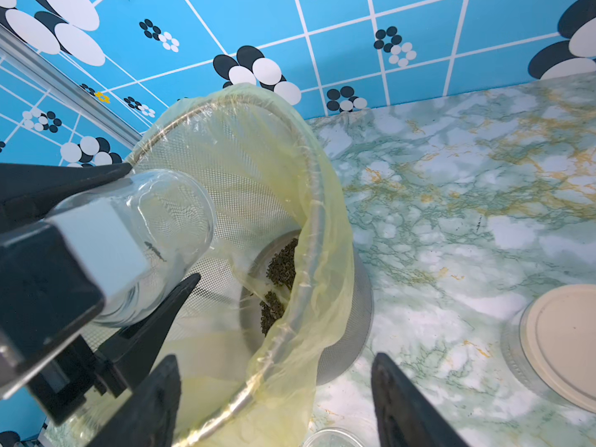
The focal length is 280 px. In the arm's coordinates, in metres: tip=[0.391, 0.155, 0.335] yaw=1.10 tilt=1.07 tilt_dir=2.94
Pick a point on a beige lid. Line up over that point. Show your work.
Beige lid: at (587, 326)
Where the gripper would land: (387, 388)
Offset right in the picture ~ 0.158 m
Offset up in the picture ~ 0.033 m
Picture right, in the arm's axes = (cos(yaw), sin(yaw)) = (cos(1.10), sin(1.10)) = (0.454, 0.891)
Picture up, in the arm's axes = (-sin(yaw), cos(yaw)) = (-0.891, 0.454)
Move = offset right * picture right + offset up * picture up = 0.158 * (0.454, 0.891) + 0.033 * (-0.891, 0.454) = (0.042, 0.156) m
Target = tip + move = (0.391, 0.155) + (0.042, 0.156) = (0.433, 0.311) m
Length of the move = sqrt(0.042**2 + 0.156**2) = 0.162 m
Lined up already (within 0.02 m)? 0.162 >= 0.02, so no
